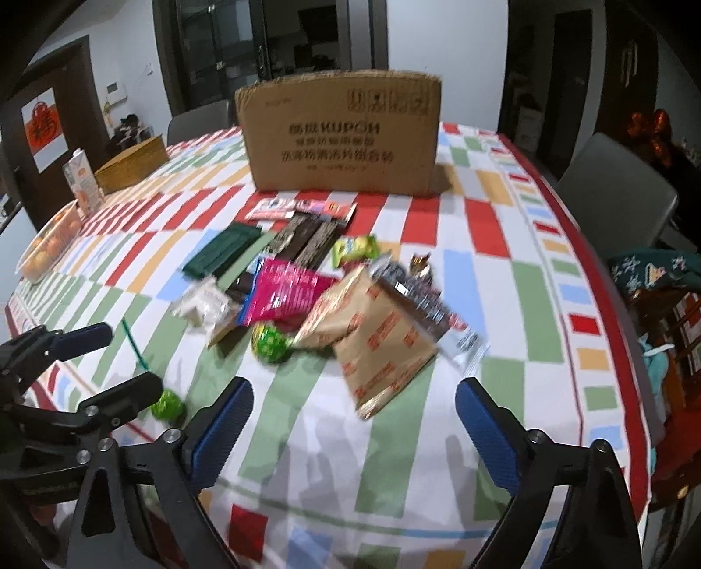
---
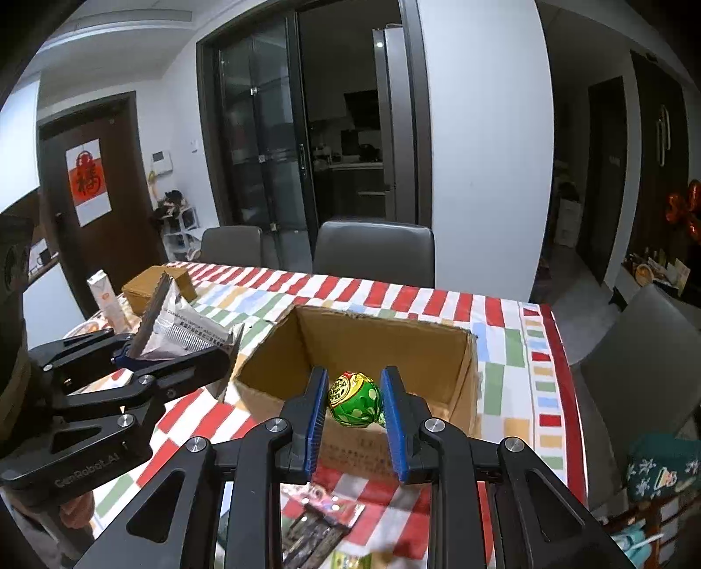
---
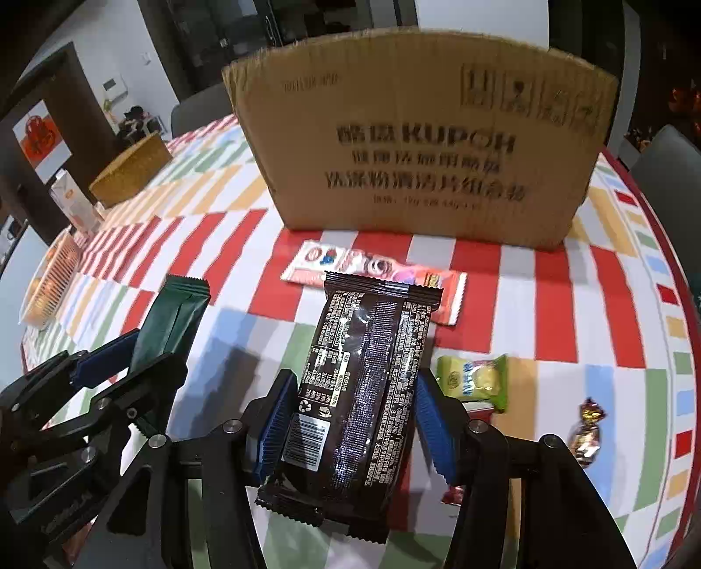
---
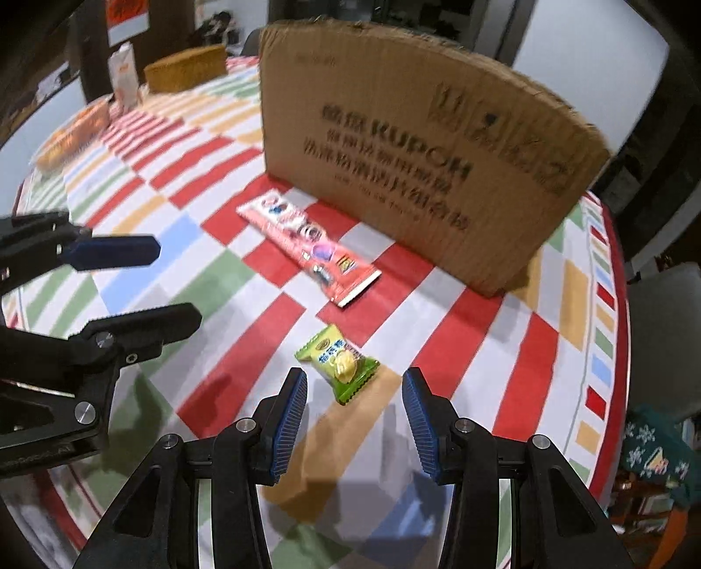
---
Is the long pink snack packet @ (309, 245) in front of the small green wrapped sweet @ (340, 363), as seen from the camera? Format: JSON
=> {"result": false}
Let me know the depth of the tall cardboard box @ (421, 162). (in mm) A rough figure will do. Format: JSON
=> {"result_mm": 143}
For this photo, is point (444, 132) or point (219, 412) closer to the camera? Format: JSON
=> {"result": "point (444, 132)"}
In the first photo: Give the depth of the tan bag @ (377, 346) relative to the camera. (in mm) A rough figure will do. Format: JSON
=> {"result_mm": 150}
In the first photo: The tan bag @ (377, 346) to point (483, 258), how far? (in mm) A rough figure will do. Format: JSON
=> {"result_mm": 158}
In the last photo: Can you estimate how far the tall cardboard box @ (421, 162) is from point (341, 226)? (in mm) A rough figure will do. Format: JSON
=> {"result_mm": 91}
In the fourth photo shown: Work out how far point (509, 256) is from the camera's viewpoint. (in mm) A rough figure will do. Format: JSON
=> {"result_mm": 155}
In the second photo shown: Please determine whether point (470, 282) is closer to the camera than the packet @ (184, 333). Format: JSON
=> {"result": false}
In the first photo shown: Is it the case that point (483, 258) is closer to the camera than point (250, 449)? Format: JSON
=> {"result": false}
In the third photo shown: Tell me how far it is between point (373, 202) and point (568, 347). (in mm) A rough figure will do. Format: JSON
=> {"result_mm": 171}
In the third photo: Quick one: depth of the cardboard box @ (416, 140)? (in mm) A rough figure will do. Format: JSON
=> {"result_mm": 132}
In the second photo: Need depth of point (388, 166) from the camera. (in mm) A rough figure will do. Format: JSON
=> {"result_mm": 1461}
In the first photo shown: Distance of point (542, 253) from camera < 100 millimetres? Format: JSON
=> {"result": false}
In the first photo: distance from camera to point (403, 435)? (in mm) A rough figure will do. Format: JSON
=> {"result_mm": 146}
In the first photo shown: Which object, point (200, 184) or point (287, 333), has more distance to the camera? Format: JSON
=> {"result": "point (200, 184)"}
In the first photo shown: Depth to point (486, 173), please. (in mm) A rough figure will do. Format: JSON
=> {"result_mm": 367}
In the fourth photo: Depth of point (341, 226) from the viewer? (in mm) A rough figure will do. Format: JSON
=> {"result_mm": 215}
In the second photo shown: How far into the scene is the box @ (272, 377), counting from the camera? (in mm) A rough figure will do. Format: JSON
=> {"result_mm": 320}
